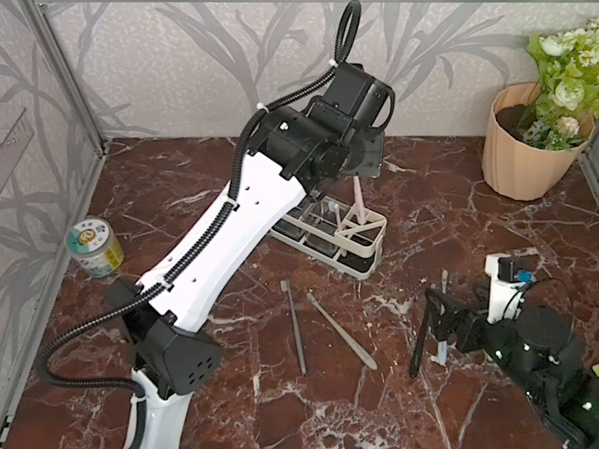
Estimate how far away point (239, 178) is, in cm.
50.8
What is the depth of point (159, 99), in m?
1.18
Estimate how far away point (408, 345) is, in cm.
91.1
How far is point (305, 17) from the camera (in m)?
1.03
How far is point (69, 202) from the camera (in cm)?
116.1
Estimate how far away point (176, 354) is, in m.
0.47
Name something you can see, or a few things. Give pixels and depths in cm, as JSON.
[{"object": "small green tin can", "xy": [91, 242], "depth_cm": 95.4}, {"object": "green white artificial flowers", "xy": [579, 85], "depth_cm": 93.3}, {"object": "beige ribbed flower pot", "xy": [513, 167], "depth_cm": 102.5}, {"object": "beige toothbrush", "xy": [363, 354], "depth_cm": 89.1}, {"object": "dark grey toothbrush", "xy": [284, 287], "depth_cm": 98.0}]
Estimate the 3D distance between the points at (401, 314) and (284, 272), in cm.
23.9
